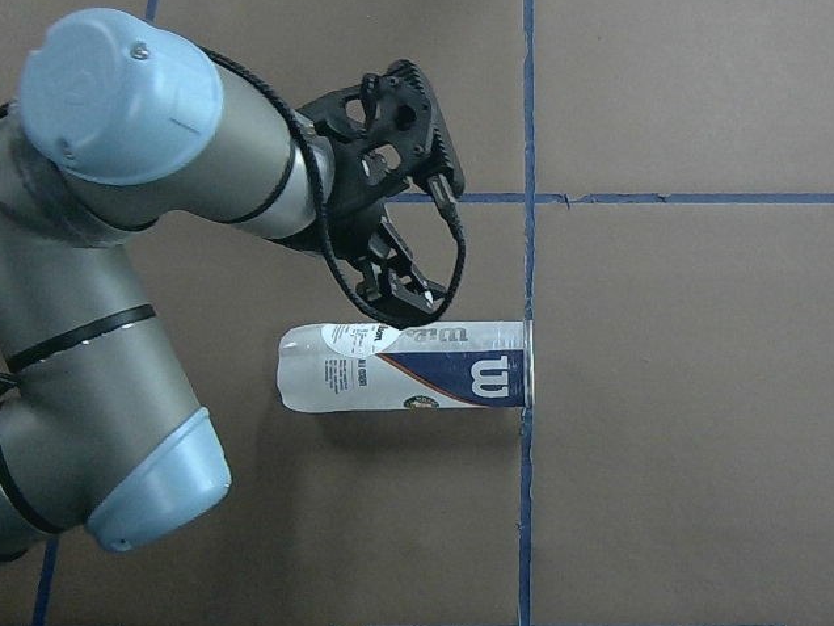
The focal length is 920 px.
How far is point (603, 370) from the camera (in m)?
0.838
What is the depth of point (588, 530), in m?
0.786
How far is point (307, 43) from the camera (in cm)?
96.1
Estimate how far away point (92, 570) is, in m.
0.767
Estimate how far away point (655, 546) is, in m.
0.784
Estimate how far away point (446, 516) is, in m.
0.789
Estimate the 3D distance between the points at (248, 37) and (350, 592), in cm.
57.8
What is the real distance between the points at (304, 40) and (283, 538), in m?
0.513
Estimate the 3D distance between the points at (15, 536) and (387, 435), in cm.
37.4
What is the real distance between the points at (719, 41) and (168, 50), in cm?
68.2
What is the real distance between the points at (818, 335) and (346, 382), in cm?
43.0
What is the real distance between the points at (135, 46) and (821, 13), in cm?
77.6
